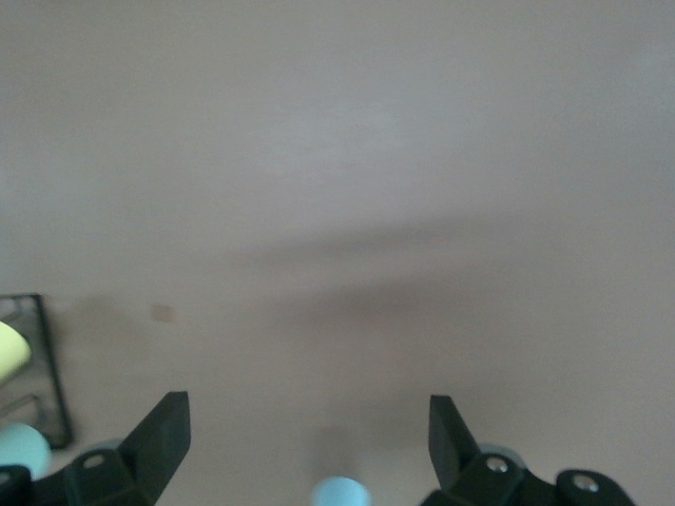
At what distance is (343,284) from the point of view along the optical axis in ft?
1.719

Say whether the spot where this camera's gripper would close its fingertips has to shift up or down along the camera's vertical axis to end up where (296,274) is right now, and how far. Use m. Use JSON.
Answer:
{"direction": "up", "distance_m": 0.034}

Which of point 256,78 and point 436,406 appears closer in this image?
point 436,406

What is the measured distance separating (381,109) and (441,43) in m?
0.100

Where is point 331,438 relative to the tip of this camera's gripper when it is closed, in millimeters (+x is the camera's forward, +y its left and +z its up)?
(399, 1, -194)

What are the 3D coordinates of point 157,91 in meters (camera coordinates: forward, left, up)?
(0.491, 0.221, 0.198)

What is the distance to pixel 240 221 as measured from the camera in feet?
1.689

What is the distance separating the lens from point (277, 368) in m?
0.548

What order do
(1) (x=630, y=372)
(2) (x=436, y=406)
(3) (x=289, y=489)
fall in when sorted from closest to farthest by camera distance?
1. (2) (x=436, y=406)
2. (1) (x=630, y=372)
3. (3) (x=289, y=489)

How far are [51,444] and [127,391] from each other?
141mm

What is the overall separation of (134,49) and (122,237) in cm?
23.0

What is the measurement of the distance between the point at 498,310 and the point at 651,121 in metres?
0.286

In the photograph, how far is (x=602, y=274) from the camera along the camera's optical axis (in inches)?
20.13

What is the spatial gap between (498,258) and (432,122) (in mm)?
187

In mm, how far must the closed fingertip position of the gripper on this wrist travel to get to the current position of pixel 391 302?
370

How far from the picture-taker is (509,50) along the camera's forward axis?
1.544ft

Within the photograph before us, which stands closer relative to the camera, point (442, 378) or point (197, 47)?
point (197, 47)

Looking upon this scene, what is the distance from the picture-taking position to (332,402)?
0.553 meters

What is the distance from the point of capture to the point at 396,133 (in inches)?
19.30

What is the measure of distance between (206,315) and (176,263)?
7.9 cm

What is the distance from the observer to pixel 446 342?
53.3 centimetres

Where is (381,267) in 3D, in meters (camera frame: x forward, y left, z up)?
(0.519, -0.052, -0.016)

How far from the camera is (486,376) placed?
0.540m

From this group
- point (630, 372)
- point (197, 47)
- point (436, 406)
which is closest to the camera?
point (436, 406)

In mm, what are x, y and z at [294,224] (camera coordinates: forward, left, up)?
(513, 57, 38)

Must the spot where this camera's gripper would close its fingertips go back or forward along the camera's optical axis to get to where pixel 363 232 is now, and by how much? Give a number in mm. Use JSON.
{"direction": "forward", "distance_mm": 348}

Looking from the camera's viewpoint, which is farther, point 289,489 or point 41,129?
point 289,489
